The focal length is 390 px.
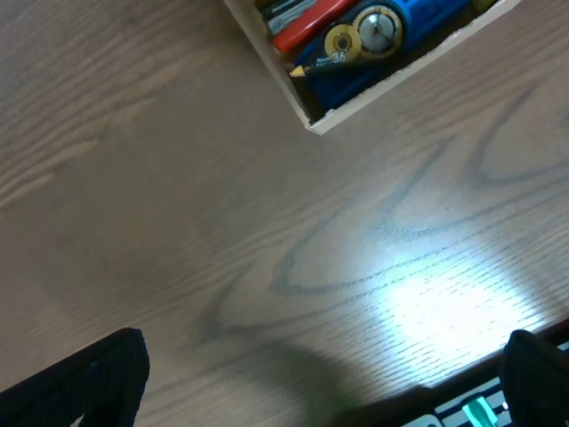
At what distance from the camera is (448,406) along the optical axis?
343 mm

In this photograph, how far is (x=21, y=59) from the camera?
1.322ft

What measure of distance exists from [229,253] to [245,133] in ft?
0.387

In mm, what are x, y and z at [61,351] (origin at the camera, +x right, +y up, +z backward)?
(-245, -152, -446)

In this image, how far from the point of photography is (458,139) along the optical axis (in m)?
0.329

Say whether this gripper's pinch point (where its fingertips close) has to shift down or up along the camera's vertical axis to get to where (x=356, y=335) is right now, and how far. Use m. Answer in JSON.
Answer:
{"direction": "down", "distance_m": 0.086}

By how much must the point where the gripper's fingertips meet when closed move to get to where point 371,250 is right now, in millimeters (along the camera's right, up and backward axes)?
(75, -1, -264)

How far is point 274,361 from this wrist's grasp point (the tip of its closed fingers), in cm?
32.3

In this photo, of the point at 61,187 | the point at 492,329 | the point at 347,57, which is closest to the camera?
the point at 347,57

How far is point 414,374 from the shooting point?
36.7cm

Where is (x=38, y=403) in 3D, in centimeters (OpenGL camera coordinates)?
(-4.0, -3.1, -6.6)

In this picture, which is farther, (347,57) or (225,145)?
(225,145)

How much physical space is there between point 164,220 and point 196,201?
0.130 feet

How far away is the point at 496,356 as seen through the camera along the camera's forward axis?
13.72 inches

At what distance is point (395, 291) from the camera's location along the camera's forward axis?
1.179ft

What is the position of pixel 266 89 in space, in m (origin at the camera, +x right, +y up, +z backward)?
(-0.016, 0.114, -0.358)

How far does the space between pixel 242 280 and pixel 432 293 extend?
0.606ft

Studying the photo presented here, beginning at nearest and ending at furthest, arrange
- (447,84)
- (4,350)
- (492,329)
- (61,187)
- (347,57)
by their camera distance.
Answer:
(347,57)
(447,84)
(492,329)
(61,187)
(4,350)

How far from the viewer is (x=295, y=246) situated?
1.226ft

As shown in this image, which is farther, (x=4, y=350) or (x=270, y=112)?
(x=4, y=350)

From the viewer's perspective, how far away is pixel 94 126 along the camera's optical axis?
0.398 m

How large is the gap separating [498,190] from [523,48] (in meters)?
0.122

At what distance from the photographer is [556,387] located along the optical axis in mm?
69

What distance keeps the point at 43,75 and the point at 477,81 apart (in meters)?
0.413

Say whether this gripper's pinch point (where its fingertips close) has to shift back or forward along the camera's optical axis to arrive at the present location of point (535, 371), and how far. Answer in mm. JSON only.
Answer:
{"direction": "back", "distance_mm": 19}

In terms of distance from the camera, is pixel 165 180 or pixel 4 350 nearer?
pixel 165 180

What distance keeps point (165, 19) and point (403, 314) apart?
1.173 feet
